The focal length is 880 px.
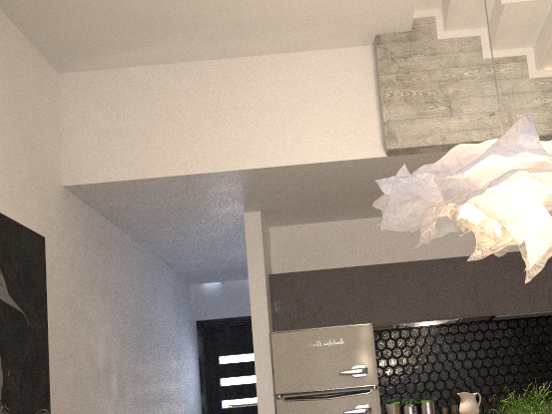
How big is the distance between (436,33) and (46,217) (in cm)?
288

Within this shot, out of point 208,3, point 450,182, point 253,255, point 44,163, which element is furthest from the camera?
point 253,255

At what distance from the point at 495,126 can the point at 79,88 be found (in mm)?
2913

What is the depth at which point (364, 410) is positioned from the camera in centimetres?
679

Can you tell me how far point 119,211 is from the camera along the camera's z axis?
7084 millimetres

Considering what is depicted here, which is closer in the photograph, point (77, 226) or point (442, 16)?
point (442, 16)

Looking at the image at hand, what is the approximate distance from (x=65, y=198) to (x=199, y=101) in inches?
45.1

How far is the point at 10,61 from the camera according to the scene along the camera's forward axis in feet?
18.3

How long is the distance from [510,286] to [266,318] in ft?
6.82

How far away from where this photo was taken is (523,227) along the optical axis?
3177 mm

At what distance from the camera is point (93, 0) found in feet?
17.9

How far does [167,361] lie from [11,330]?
4012mm

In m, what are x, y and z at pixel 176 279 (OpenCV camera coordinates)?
(-1.09, 0.80, 9.79)

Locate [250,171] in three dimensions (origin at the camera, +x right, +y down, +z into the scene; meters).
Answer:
(-0.18, -0.25, 6.22)

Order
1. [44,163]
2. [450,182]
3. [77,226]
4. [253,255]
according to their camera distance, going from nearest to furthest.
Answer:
[450,182]
[44,163]
[77,226]
[253,255]

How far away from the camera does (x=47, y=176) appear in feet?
19.7

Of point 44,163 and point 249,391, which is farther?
point 249,391

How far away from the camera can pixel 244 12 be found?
570 centimetres

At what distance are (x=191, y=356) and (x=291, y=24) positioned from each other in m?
5.27

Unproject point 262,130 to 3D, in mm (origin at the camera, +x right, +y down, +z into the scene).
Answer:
(-92, -531, 6231)

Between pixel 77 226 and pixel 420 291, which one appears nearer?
pixel 77 226

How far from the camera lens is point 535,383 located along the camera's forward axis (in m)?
7.42

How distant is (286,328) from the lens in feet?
24.3
